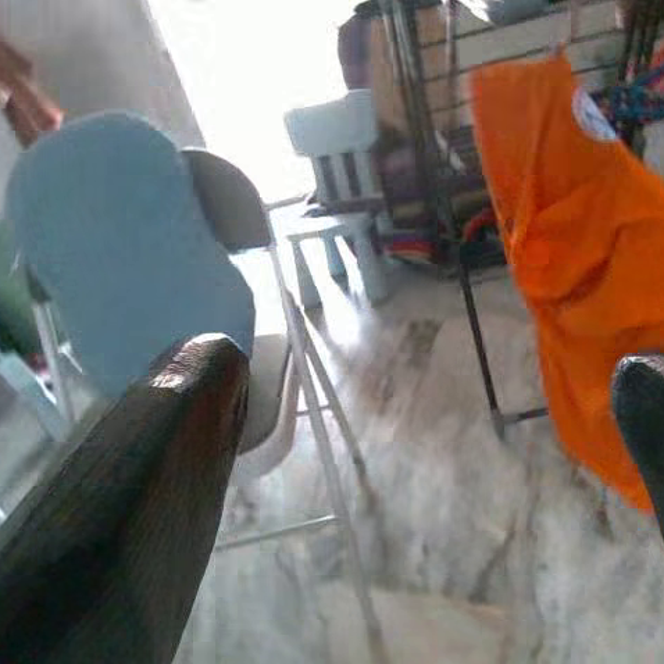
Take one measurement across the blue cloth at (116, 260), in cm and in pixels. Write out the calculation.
Physical size ≈ 26.3 cm
Opposite edges: (49, 295), (203, 217)
Size in the image = √((203 − 49)² + (295 − 217)²) = 173 px
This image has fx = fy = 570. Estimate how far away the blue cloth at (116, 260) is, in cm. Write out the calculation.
Distance from the camera = focal length × physical size / size in the image = 570 × 26.3 / 173 = 86.7 cm
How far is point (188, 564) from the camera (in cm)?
7.5
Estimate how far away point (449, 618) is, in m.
0.91
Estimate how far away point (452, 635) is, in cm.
88.9
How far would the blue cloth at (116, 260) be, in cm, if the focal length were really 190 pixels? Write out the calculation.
Distance from the camera = focal length × physical size / size in the image = 190 × 26.3 / 173 = 28.9 cm
